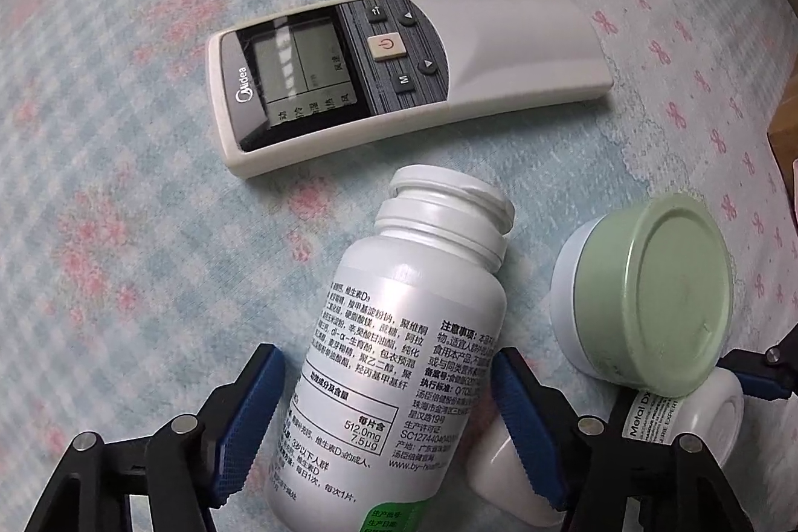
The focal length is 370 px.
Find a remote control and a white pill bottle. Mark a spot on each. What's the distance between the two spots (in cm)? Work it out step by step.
Remote control: pixel (408, 68), depth ≈ 11.2 cm
White pill bottle: pixel (389, 389), depth ≈ 7.9 cm
Gap across the image ≈ 9.2 cm
Depth gap = 11.2 - 7.9 = 3.3 cm
Straight-line distance = sqrt(gap across the image^2 + depth gap^2) = sqrt(9.2^2 + 3.3^2) = 9.8 cm
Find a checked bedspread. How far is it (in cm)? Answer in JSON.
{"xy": [87, 249], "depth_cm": 11.0}
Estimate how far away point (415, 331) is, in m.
0.081
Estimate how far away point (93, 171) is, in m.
0.112
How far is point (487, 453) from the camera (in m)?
0.111
